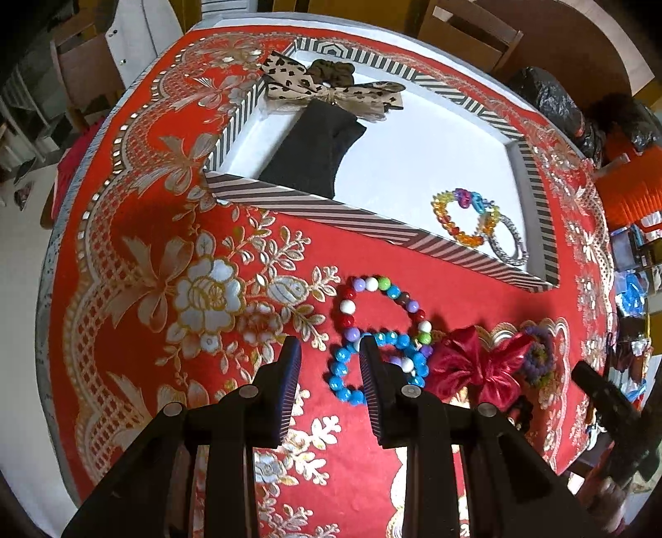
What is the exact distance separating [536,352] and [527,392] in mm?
44

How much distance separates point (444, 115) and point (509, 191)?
12.3 cm

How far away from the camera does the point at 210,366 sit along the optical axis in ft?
0.47

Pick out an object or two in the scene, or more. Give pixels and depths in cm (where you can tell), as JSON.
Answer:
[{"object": "blue bead bracelet", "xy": [336, 368]}, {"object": "tablecloth", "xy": [137, 257], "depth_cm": 14.7}]

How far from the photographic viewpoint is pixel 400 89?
187 mm

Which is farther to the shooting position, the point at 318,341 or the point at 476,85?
the point at 476,85

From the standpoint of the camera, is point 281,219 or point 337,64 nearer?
point 281,219

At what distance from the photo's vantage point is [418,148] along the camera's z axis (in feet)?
0.72

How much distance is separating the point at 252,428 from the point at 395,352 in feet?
0.41

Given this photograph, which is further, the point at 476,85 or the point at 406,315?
the point at 476,85

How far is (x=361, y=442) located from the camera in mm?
152

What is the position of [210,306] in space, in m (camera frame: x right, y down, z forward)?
(-0.079, 0.019, 0.153)

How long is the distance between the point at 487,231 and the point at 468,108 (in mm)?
181

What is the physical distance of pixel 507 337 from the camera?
7.77 inches

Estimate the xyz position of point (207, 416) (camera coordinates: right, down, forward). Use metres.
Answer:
(-0.041, 0.046, 0.068)

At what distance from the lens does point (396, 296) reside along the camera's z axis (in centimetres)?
17.5

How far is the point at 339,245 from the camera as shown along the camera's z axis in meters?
0.18

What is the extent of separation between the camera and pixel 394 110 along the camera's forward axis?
9.01 inches
